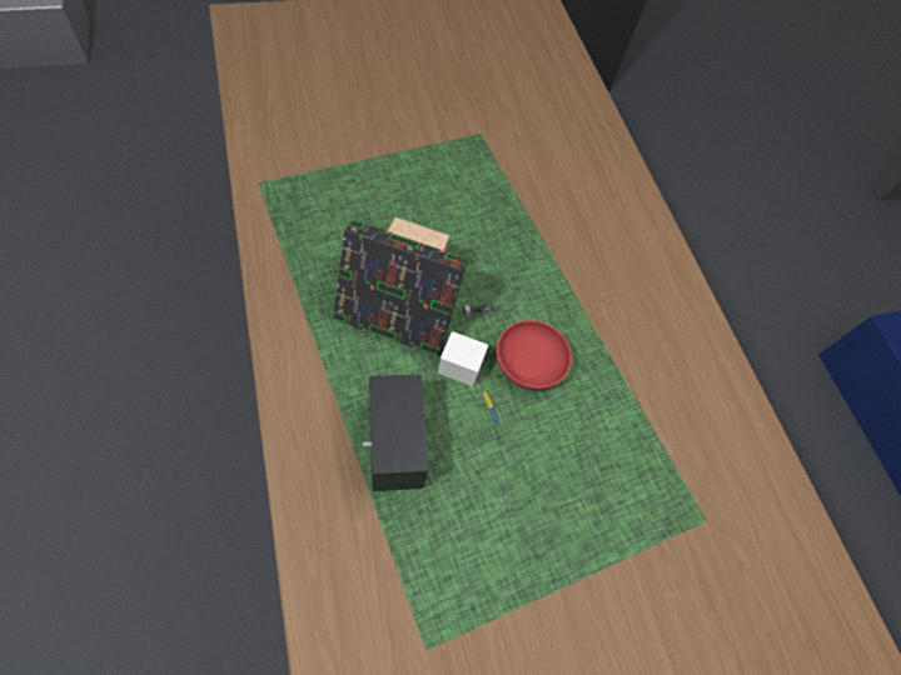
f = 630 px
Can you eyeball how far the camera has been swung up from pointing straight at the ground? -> About 30 degrees.
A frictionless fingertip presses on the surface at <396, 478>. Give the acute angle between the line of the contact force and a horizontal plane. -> About 1 degree.
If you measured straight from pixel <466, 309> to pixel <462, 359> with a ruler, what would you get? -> About 92 mm.
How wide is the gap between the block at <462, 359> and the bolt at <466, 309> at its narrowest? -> About 49 mm.
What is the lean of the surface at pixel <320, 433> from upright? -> About 90 degrees.
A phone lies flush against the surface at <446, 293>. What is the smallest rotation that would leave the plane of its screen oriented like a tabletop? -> About 69 degrees.
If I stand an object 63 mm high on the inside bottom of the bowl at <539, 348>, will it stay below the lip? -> No.
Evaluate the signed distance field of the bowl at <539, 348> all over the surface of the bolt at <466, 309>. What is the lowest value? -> About 41 mm.
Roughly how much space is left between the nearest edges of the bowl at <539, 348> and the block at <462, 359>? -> About 12 mm.
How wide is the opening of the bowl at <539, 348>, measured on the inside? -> About 87 mm.
